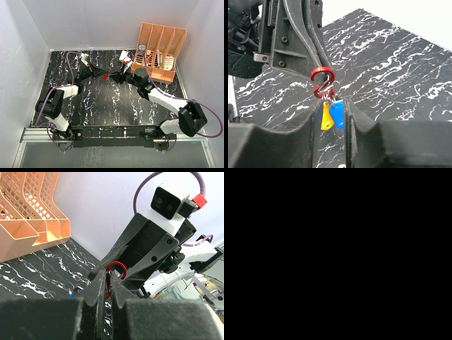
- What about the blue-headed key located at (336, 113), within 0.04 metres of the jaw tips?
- yes
